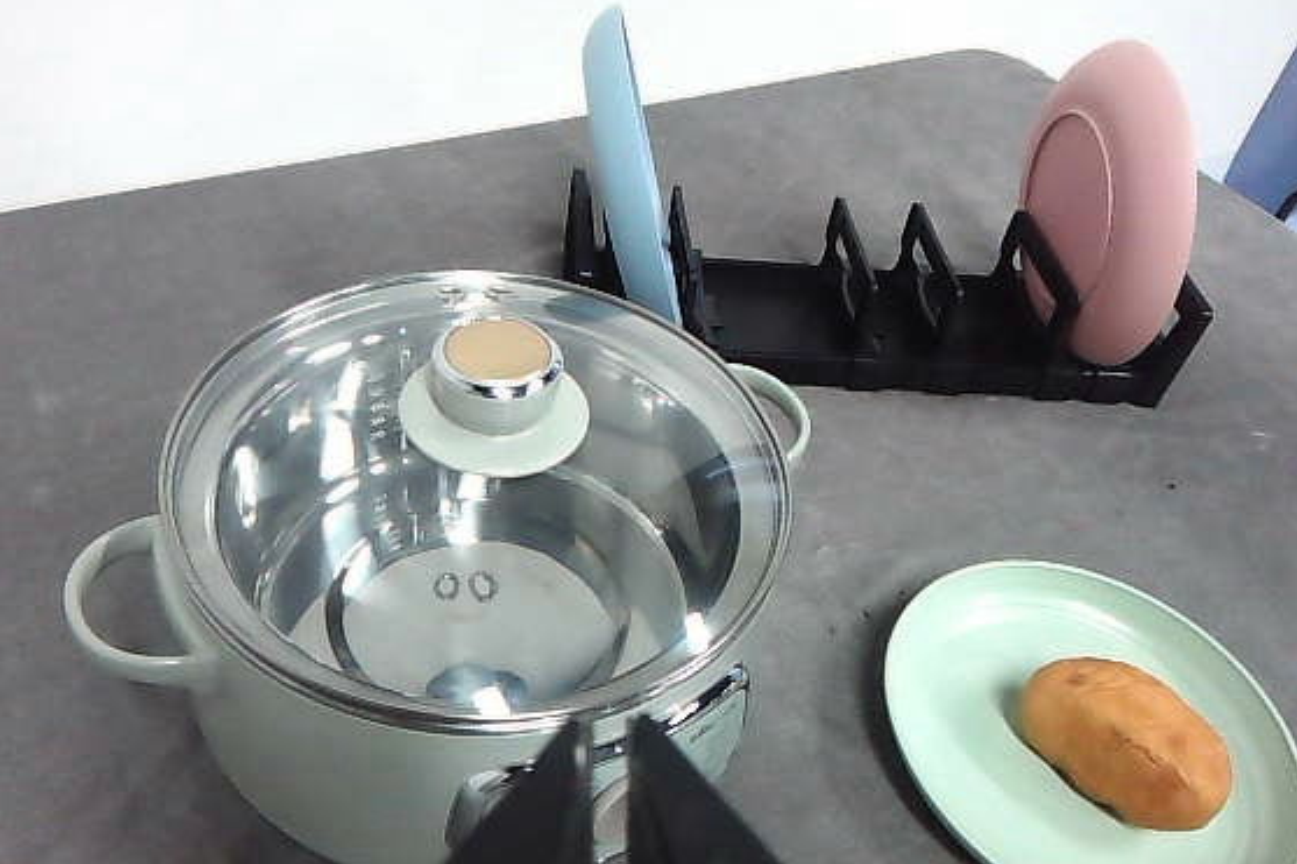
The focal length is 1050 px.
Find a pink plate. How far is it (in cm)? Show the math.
Location: (1107, 192)
Edges: (1108, 45), (1108, 364)
Apparent span = 364 - 45 = 319 px
Real span ≈ 19.3 cm
Distance from the camera = focal length * real span / apparent span = 1050 * 19.3 / 319 = 63.5 cm
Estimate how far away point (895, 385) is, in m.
0.708
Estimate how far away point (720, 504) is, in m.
0.462
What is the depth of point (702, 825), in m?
0.099
